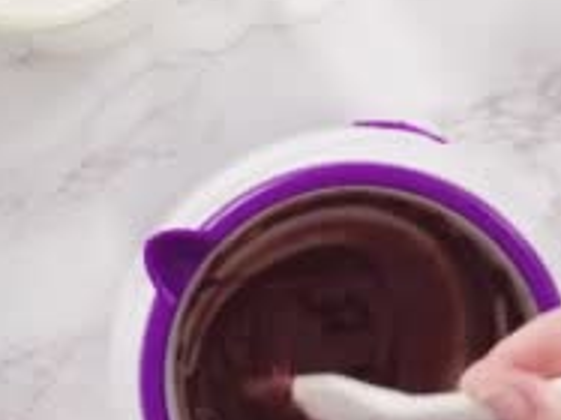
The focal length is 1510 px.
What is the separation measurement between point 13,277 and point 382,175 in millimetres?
235

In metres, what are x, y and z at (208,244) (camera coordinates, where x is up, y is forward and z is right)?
(-0.01, 0.58, -0.03)

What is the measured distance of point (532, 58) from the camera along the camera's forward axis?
75cm

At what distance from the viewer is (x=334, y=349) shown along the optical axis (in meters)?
0.62

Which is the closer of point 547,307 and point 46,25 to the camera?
point 547,307

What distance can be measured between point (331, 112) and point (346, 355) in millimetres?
172

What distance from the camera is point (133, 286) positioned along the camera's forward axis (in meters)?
0.66

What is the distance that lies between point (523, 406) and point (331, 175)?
0.46 feet

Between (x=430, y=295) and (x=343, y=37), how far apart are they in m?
0.19

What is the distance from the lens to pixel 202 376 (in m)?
0.61

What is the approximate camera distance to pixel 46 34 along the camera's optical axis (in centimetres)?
72

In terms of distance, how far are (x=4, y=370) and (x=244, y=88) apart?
0.60 feet

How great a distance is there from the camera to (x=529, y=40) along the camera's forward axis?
756 mm

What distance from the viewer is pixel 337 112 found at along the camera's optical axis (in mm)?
758

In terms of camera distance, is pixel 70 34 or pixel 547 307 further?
pixel 70 34

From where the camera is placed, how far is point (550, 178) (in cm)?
75

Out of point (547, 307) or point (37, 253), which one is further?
point (37, 253)

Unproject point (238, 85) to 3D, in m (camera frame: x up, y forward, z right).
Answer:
(0.06, 0.76, -0.02)

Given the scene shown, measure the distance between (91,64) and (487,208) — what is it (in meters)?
0.26

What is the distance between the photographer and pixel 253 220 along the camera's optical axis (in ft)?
1.94

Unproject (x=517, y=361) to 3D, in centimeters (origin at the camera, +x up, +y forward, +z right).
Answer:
(-5, 52, 8)
